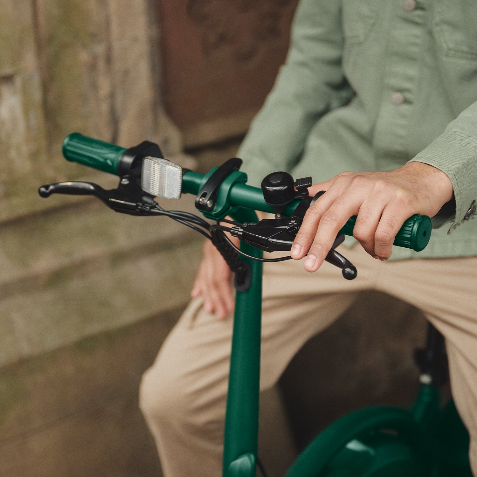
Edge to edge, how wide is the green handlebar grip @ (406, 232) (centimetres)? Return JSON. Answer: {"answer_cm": 2.9}
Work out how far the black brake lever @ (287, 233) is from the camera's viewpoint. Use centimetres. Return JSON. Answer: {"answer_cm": 84.1}
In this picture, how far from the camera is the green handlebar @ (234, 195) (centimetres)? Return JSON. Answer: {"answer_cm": 89.2}
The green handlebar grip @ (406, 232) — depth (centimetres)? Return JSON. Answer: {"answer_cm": 81.9}
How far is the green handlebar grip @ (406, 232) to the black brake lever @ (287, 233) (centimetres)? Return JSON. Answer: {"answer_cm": 11.5}
